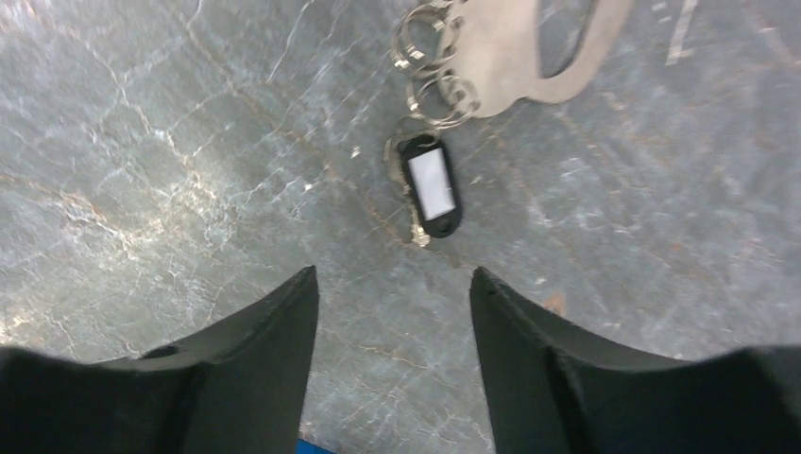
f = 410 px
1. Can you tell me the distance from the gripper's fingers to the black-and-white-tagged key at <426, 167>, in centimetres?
approximately 5.2 cm
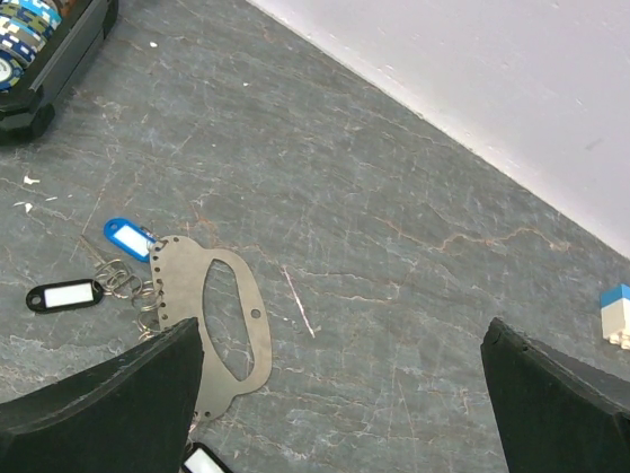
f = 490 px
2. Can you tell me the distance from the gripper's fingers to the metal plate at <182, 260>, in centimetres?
approximately 27.4 cm
